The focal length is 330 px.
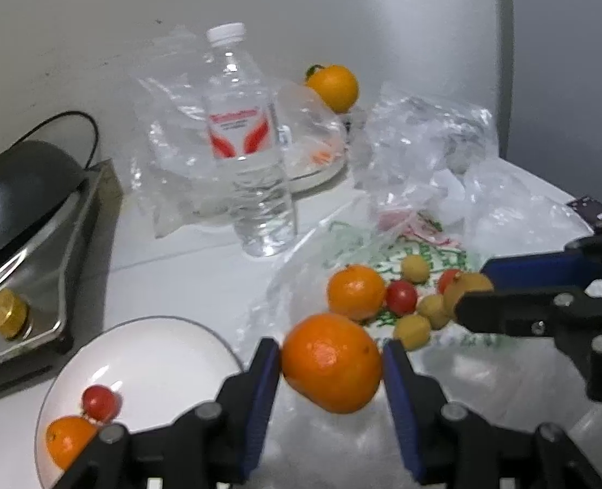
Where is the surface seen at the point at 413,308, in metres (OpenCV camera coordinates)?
(0.085, 0.048, 0.239)

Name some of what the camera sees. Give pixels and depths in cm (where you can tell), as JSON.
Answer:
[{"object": "orange", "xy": [332, 361], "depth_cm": 10.5}, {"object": "clear plastic bag", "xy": [331, 458]}, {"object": "white bowl", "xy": [157, 349], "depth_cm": 23.3}, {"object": "cherry tomato", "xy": [100, 401], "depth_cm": 18.6}]

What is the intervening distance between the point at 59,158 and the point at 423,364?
1.699 ft

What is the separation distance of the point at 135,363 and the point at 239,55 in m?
0.27

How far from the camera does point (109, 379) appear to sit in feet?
0.72

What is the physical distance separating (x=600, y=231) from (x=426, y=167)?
0.20m

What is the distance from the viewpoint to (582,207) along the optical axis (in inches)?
12.35

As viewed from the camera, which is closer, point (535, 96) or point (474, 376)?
point (474, 376)

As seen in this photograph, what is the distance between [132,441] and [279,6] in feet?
2.20

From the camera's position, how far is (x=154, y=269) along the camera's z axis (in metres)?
0.35

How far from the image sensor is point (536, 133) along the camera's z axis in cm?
51.1

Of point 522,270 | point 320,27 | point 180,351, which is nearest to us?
point 522,270

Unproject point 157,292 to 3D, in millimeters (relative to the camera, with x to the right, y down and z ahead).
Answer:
(-150, 47, 320)

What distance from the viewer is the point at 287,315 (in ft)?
0.66

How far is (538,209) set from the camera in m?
0.28

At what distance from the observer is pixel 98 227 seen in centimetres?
47.8

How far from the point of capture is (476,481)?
0.05m

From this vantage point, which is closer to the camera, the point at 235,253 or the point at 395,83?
the point at 235,253
